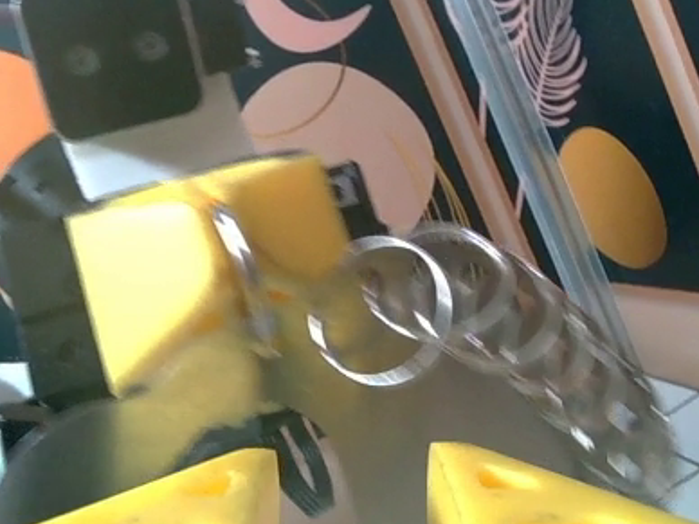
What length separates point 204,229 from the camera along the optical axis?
110 mm

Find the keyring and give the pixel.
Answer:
(384,312)

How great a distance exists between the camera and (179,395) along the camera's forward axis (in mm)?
125

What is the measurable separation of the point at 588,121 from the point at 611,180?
0.244 ft

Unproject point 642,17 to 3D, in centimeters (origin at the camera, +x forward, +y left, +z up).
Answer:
(65.8, -27.5, 23.0)

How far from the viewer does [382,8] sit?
85.2cm

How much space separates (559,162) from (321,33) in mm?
336

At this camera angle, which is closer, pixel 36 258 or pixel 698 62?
pixel 36 258

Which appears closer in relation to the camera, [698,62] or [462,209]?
[698,62]

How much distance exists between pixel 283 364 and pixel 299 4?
767mm

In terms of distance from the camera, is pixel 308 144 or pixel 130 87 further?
pixel 308 144

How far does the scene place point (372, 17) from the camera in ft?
2.785

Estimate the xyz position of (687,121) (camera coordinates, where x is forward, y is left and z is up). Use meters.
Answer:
(0.673, -0.322, 0.134)

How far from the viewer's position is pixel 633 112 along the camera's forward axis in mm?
732

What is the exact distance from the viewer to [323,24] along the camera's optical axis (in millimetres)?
832

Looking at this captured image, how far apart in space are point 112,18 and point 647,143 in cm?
66.8

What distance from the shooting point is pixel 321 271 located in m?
0.123

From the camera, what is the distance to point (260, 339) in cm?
12.1
